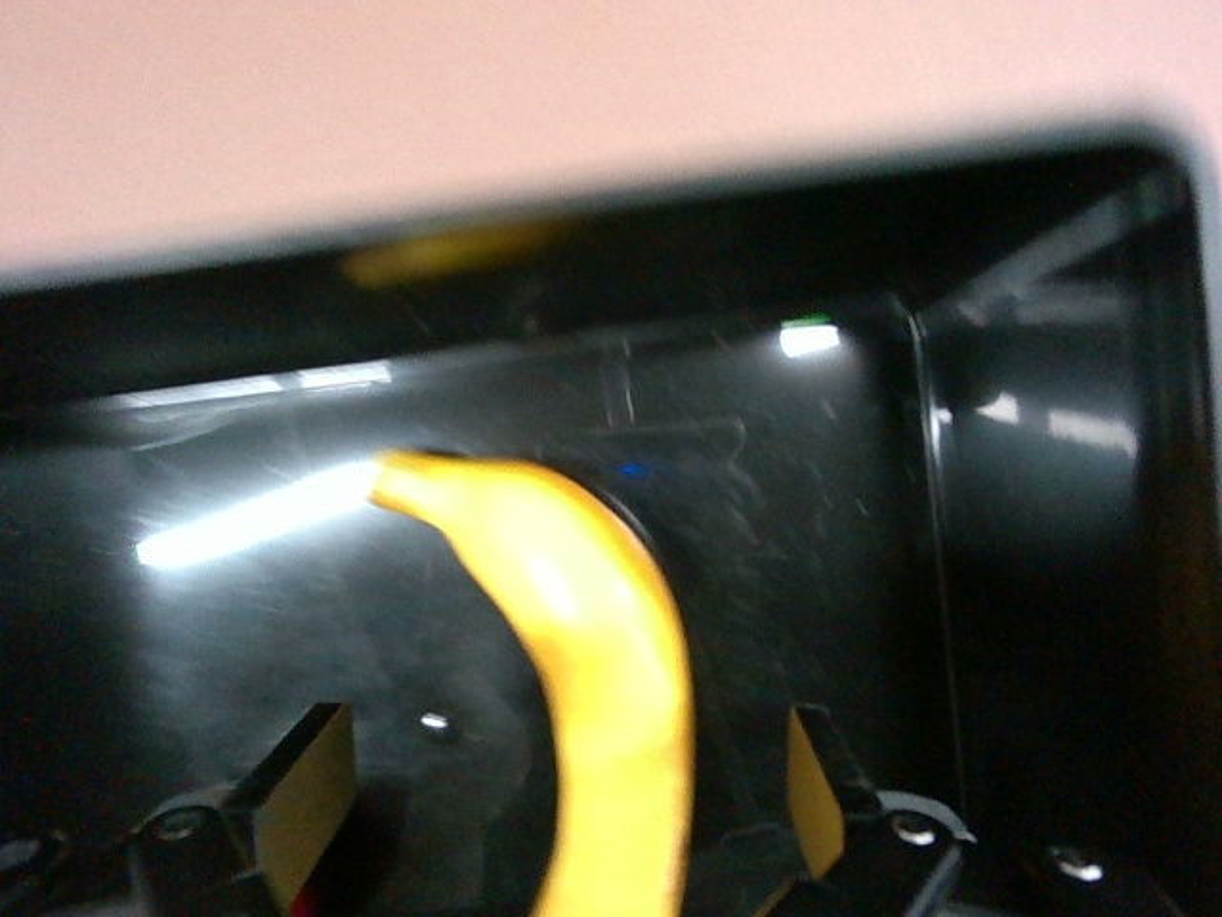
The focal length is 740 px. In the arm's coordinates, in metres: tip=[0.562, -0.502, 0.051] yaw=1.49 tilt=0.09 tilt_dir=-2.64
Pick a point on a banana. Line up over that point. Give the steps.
Banana: at (590, 631)
Spot straight below the gripper: (579, 717)
Error right in the picture ~ 0.004 m
Error up in the picture ~ 0.022 m
Picture right, in the arm's axes = (cos(yaw), sin(yaw)) = (cos(1.49), sin(1.49)) = (0.081, 0.997)
Picture up, in the arm's axes = (-sin(yaw), cos(yaw)) = (-0.997, 0.081)
Move = error right * picture right + error up * picture up = 0.004 * (0.081, 0.997) + 0.022 * (-0.997, 0.081) = (-0.022, 0.006) m
Goal = tip + move = (0.562, -0.502) + (-0.022, 0.006) = (0.540, -0.496) m
Distance to move = sqrt((-0.022)**2 + 0.006**2) = 0.023 m
Lined up to begin with (within 0.02 m)? 0.023 >= 0.02, so no
